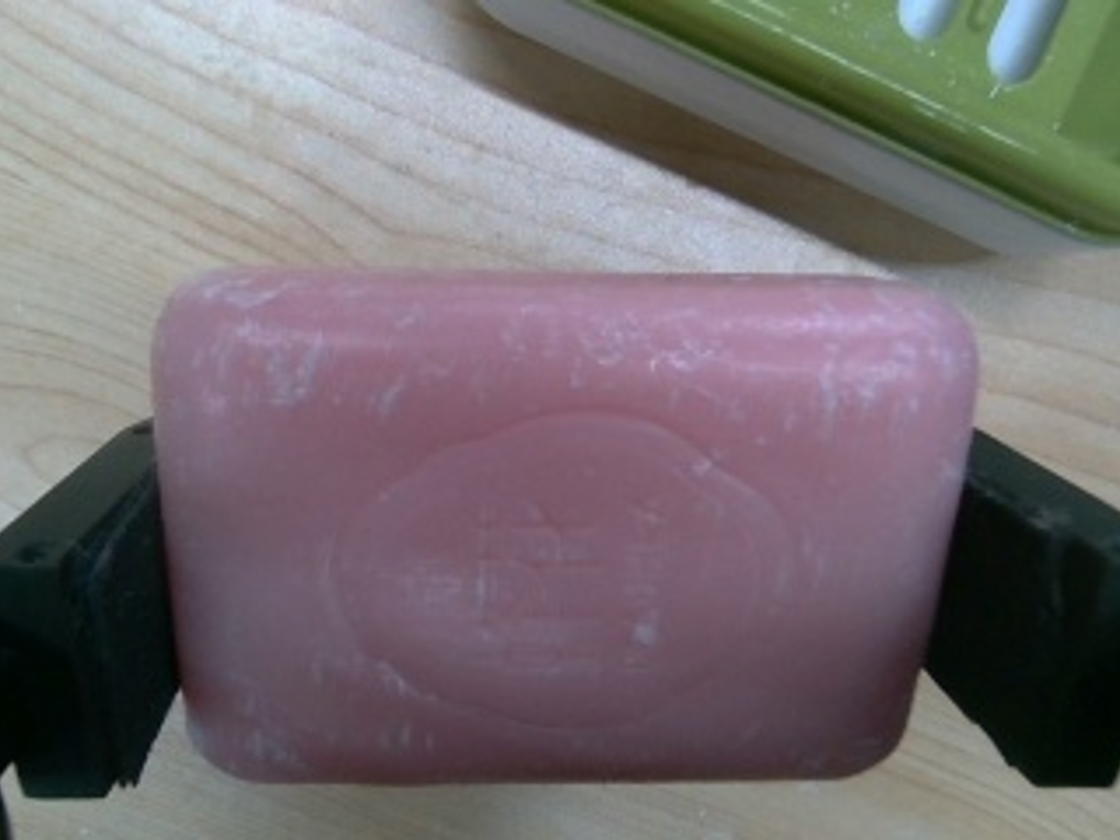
Work out how long the pink soap bar is.
7.5 centimetres
Is the breadth of the pink soap bar smaller than 10 centimetres?
yes
Depth check: which is nearer the camera, the green soap dish or the pink soap bar?
the pink soap bar
